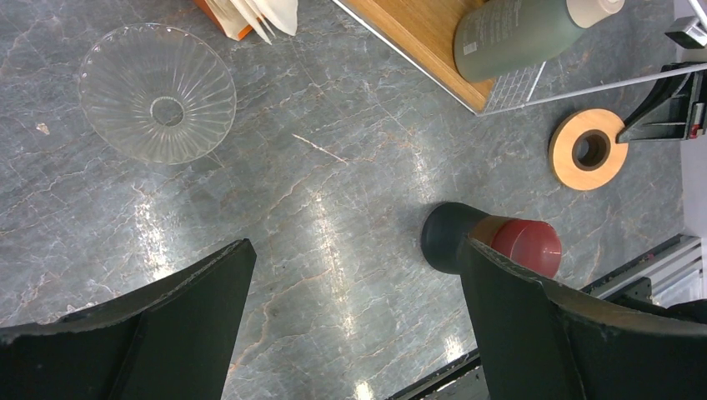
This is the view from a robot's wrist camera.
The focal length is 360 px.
how much farther is point x=399, y=301 compared to point x=494, y=300
Answer in cm. 32.8 centimetres.
Which one is less deep in the scene, point x=409, y=362 or point x=87, y=274? Point x=87, y=274.
From where the camera sits, does point x=63, y=368 lie nearer than point x=560, y=21? Reply YES or NO. YES.
